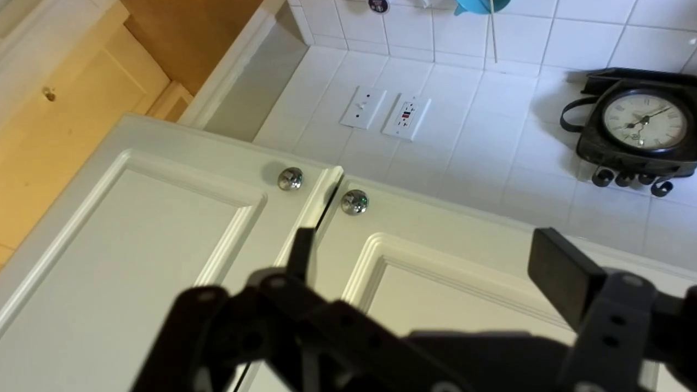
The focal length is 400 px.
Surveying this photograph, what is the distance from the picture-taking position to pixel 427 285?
38.6 centimetres

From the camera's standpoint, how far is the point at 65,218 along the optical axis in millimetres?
509

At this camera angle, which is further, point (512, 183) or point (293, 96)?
point (293, 96)

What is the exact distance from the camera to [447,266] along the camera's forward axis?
379 mm

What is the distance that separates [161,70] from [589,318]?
3.838 meters

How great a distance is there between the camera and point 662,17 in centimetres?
64.0

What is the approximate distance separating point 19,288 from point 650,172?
924mm

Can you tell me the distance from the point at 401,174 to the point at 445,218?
1.281ft

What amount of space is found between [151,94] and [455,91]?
126.15 inches

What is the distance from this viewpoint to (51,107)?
271.1cm

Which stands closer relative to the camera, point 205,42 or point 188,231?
point 188,231

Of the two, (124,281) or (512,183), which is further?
(512,183)

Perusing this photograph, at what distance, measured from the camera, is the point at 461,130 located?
81.1cm

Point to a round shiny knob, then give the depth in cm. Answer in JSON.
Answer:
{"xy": [290, 178], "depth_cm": 43.8}

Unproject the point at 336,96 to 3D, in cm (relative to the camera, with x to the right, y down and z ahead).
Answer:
(-2.7, -23.0, 92.5)

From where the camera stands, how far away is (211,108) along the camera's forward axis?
1.002m

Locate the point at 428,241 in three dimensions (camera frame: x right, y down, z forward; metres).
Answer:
(0.078, 0.044, 0.391)

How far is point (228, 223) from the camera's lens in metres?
0.447
